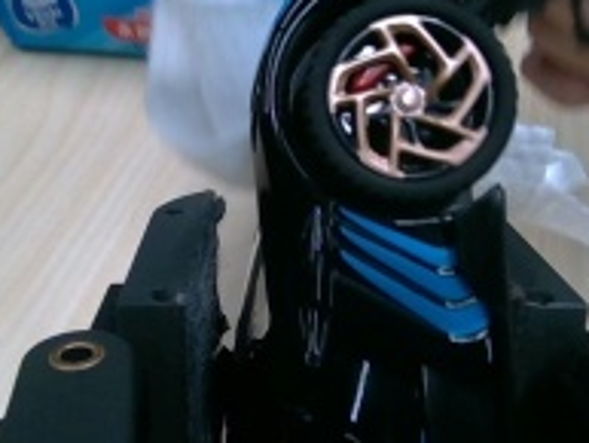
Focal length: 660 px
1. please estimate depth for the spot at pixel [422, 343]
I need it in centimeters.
7.5 centimeters
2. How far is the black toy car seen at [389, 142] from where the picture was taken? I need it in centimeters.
8.2 centimeters
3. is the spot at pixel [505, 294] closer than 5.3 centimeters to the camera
no
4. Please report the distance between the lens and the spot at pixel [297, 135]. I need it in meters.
0.084 meters
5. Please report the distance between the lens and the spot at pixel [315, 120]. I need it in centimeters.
8.0 centimeters
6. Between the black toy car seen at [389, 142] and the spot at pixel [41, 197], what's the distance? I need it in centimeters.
23.2 centimeters
